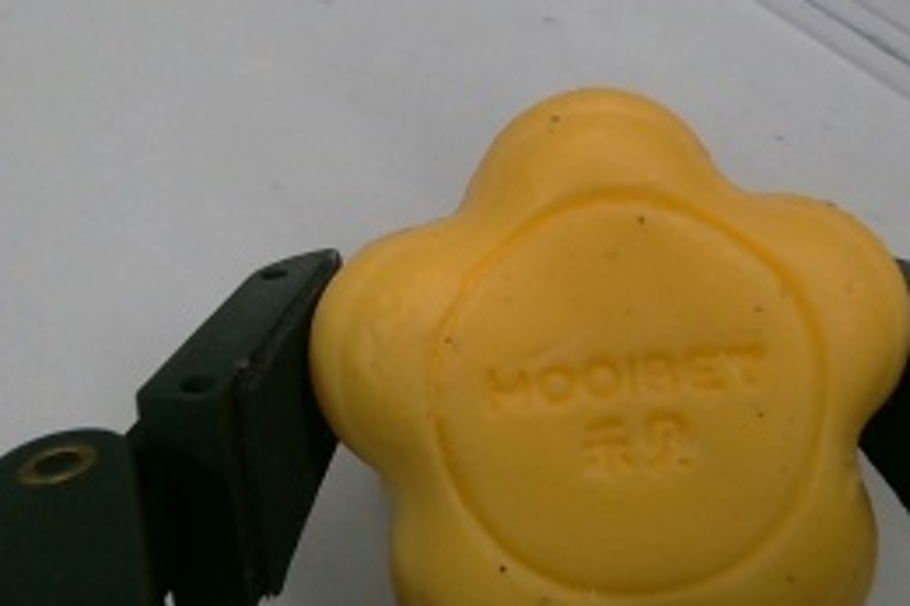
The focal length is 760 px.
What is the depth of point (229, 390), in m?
0.066
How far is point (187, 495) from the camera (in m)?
0.067
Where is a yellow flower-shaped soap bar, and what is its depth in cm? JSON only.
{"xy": [607, 352], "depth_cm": 6.7}
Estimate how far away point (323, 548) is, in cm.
11.2
